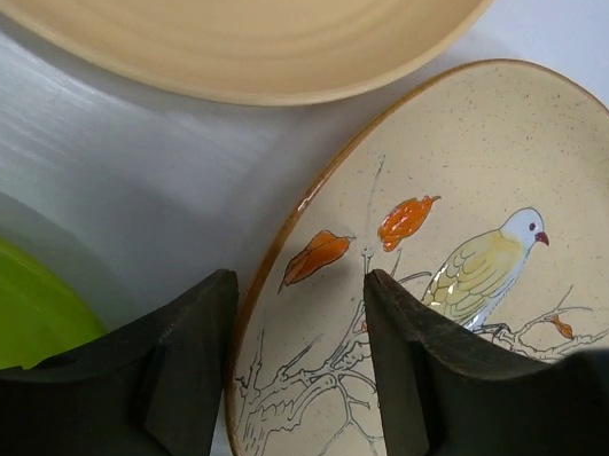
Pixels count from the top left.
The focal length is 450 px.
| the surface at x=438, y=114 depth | 142 millimetres |
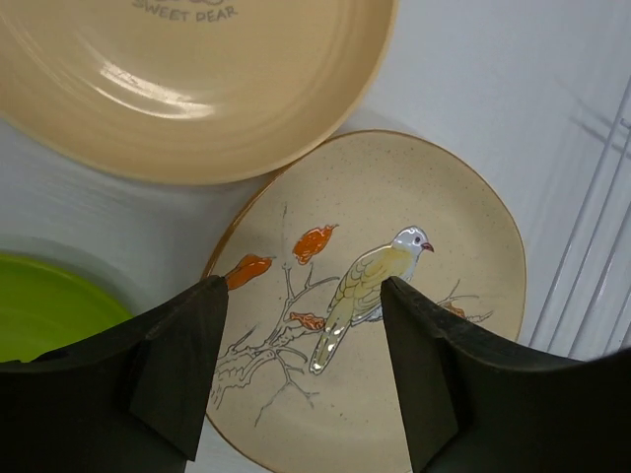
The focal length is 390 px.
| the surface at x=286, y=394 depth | 222 millimetres |
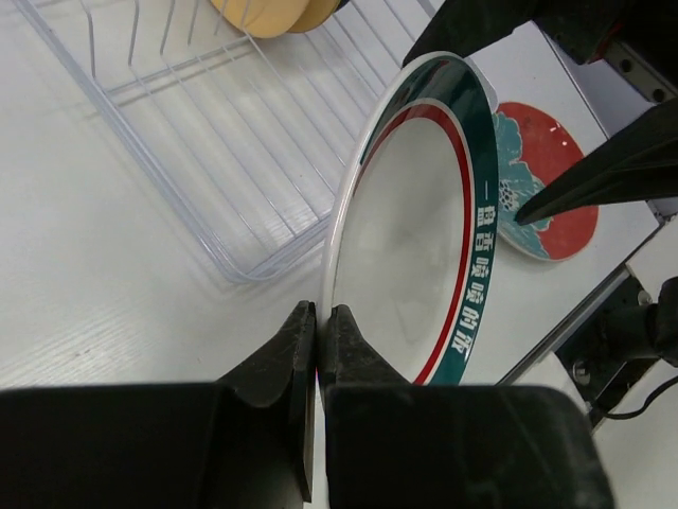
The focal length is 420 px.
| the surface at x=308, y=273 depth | 396 millimetres |
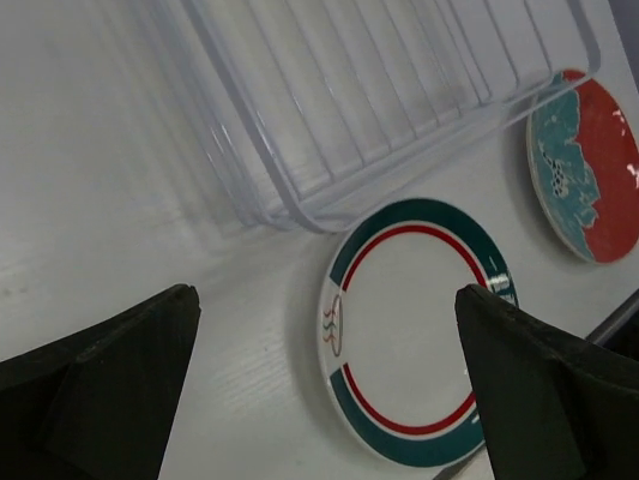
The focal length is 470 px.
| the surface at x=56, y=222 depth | 253 millimetres |
